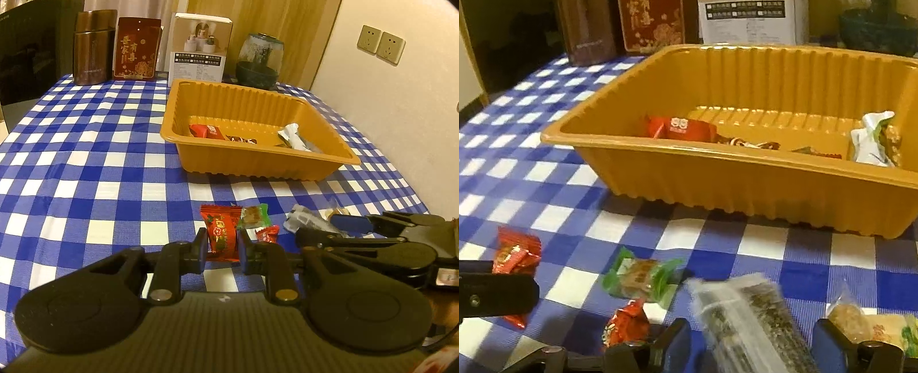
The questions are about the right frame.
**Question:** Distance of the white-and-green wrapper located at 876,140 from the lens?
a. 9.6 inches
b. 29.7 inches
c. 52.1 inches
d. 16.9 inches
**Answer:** a.

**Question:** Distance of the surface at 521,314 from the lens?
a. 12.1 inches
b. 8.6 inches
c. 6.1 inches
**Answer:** c.

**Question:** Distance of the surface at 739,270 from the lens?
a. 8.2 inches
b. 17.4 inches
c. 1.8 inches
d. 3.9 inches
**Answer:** a.

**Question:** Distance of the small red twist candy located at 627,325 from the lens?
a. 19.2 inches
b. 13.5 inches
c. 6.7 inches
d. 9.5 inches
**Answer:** c.

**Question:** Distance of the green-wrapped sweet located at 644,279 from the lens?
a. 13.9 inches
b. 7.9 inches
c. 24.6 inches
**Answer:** b.

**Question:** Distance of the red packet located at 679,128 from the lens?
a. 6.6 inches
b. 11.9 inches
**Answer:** b.

